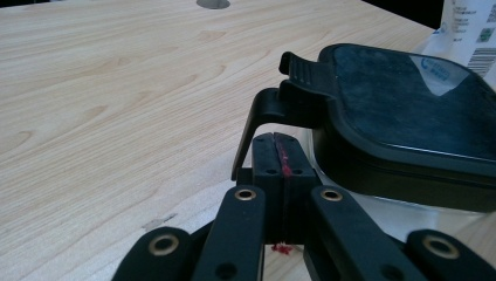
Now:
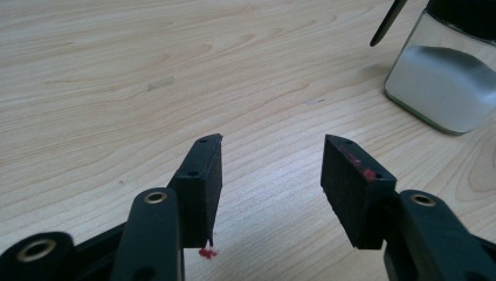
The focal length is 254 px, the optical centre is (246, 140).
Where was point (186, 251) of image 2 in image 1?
out of view
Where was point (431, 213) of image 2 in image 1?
on the gripper
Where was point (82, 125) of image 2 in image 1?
out of view
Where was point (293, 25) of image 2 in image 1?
[165, 85]
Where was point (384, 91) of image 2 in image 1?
hidden
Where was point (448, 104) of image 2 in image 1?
hidden
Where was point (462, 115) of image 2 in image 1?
hidden
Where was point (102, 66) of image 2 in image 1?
out of view
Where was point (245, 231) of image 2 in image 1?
out of view
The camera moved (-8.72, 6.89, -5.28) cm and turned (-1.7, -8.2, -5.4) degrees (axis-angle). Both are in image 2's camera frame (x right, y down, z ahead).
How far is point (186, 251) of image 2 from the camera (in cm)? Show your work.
In image 1: out of view, so can't triangulate
Depth ~ 11.8 cm
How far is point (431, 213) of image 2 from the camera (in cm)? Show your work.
In image 1: it moves with the camera, so can't triangulate
Depth ~ 6.0 cm
